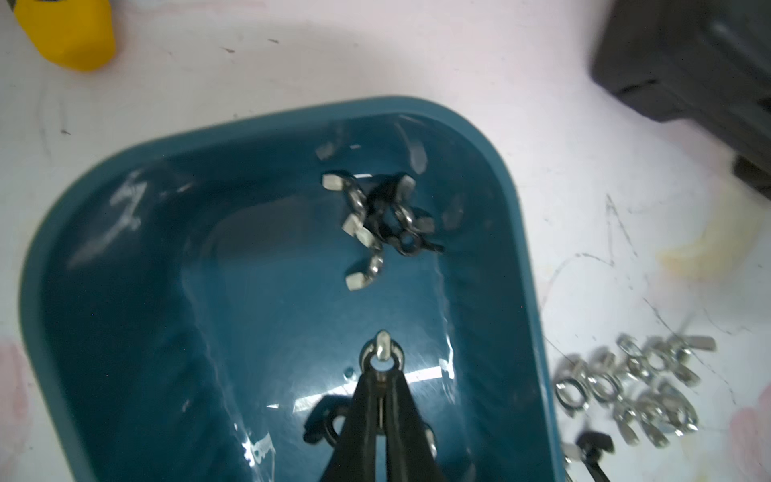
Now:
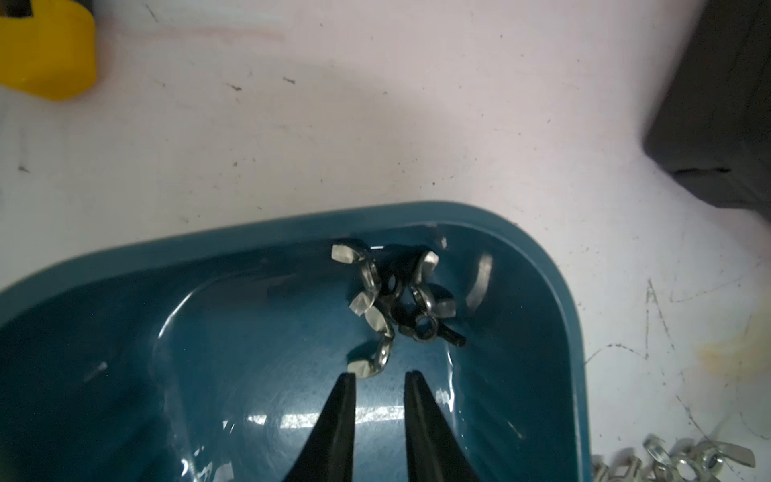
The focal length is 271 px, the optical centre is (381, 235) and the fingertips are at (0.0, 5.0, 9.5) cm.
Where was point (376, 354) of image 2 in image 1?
[368, 264]
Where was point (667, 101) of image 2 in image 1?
[607, 31]
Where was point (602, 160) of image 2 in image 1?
[554, 89]
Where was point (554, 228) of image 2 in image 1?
[517, 154]
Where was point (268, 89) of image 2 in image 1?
[256, 50]
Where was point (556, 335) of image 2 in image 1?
[504, 213]
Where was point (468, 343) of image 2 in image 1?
[447, 250]
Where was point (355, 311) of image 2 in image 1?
[348, 232]
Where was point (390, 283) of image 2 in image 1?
[375, 205]
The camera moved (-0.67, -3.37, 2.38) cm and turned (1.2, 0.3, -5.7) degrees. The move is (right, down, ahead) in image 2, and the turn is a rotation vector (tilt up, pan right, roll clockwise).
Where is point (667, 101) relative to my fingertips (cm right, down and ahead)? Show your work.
Match in image 1: (607, 31)
Lens distortion: small
Without the rotation = (607, 31) rotated by (-1.2, -0.3, 5.7) degrees = (620, 63)
Disparity in x = 620 - 667 = -47 px
Pixels from centre = 620 - 381 = 239 px
Depth = (focal length × move right - pixels from centre × move ahead) / disparity = (271 × (-0.67) - 239 × 2.38) / (-47) = (-181.57 - 568.82) / (-47) = -750.39 / (-47) = 16.0 cm
Right of the camera ≈ 17.1 cm
Down from the camera ≈ -7.5 cm
From the fingertips = (right, down, depth) - fingertips = (17.1, -7.5, 16.0) - (0.0, 5.0, 9.5) = (17.1, -12.5, 6.5) cm
Would closing now pinch that exact spot? no
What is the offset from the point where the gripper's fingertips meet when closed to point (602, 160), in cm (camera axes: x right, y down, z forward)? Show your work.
Match in image 1: (554, 89)
Lens distortion: small, but non-square pixels can throw off triangulation
Depth by eye ≈ 15.8 cm
Right of the camera ≈ 13.0 cm
Down from the camera ≈ -4.2 cm
From the fingertips = (right, down, depth) - fingertips = (13.0, -4.2, 15.8) - (0.0, 5.0, 9.5) = (13.0, -9.2, 6.3) cm
Would closing now pinch that exact spot? no
